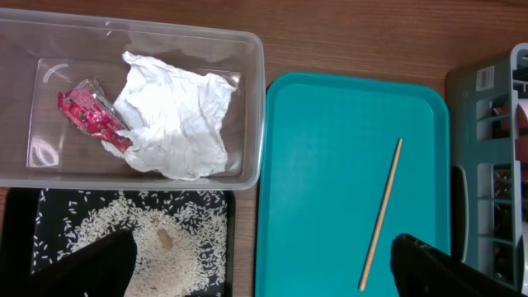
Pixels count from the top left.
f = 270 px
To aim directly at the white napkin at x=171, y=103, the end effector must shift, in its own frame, down.
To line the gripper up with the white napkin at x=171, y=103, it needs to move 132 millimetres to the left.
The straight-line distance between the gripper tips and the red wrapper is 351 millimetres.
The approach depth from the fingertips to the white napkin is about 292 millimetres.
